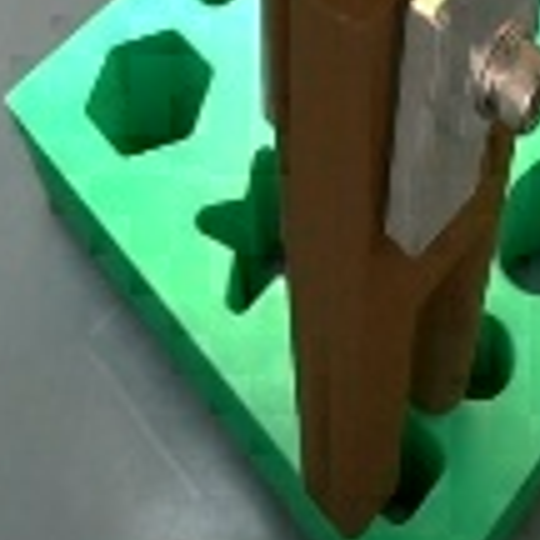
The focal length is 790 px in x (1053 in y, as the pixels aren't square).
Prompt: From where the camera is, is the spot at (447, 472) the more distant one compared to the spot at (217, 147)?
Response: No

Prompt: From this vantage point, how far off is the spot at (182, 157) (m)?
Response: 0.305m.

Prompt: Now find how far the spot at (512, 377) is from the spot at (97, 432). Use m.
Response: Straight line: 0.163m.

Prompt: Could you estimate how far the spot at (212, 162) is from the camera (m)?
Response: Depth: 0.303m.

Prompt: How far is the spot at (87, 487) from where the picture was taken (m)?
Response: It's 0.307m away.

Prompt: How far into the scene is the spot at (512, 377), counting from the camera (m)?
Response: Around 0.254m.

Prompt: How far away does the spot at (97, 432) sit from the point where this was shot (m)?
Response: Depth: 0.316m.

